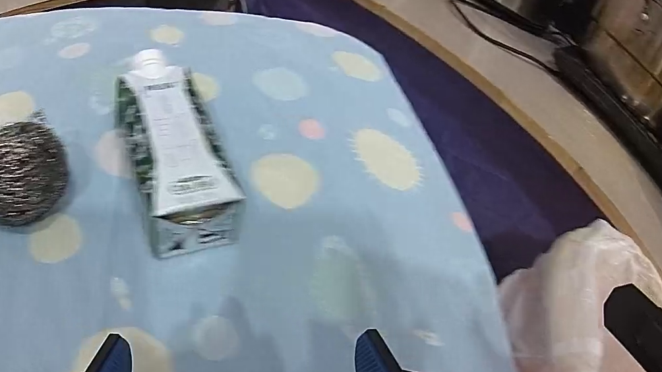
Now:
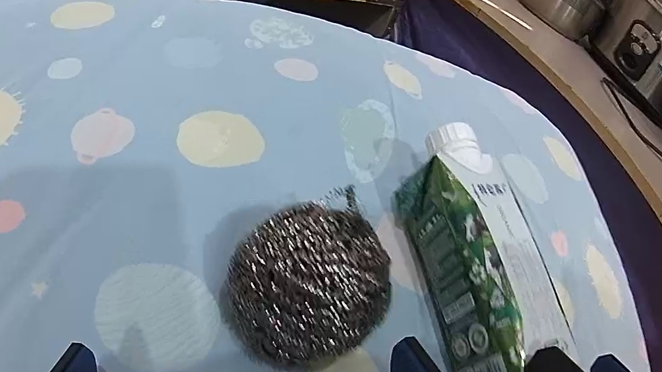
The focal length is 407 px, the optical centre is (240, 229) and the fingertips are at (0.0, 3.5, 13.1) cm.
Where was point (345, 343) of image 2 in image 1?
[34, 205]
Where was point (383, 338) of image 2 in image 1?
[81, 205]
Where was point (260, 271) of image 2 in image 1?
out of view
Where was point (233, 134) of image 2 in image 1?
[14, 104]
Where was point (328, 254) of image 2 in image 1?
[8, 148]
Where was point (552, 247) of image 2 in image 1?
[298, 132]
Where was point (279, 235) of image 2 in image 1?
out of view
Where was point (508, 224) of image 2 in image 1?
[168, 106]
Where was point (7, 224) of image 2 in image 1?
out of view
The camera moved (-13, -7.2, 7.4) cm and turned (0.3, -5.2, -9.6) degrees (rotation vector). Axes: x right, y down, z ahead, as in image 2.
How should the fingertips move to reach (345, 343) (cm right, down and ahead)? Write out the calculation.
Match in image 1: (34, 205)
Lens distortion: too large to triangulate
Depth by eye: about 13.2 cm
Right of the camera: about 3.6 cm
Down from the camera: about 3.9 cm
From the fingertips = (right, down, depth) - fingertips = (3.6, 3.9, 13.2) - (0.0, 3.5, 13.1) = (3.6, 0.4, 0.1) cm
If I closed now, would that point be between the fingertips? maybe
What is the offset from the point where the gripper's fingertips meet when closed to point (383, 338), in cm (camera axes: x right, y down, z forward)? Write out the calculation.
Match in image 1: (81, 205)
Lens distortion: too large to triangulate
Depth by eye: about 16.4 cm
Right of the camera: about 6.2 cm
Down from the camera: about 4.7 cm
From the fingertips = (right, down, depth) - fingertips = (6.2, 4.7, 16.4) - (0.0, 3.5, 13.1) = (6.2, 1.2, 3.3) cm
If I closed now, would that point be between the fingertips? no
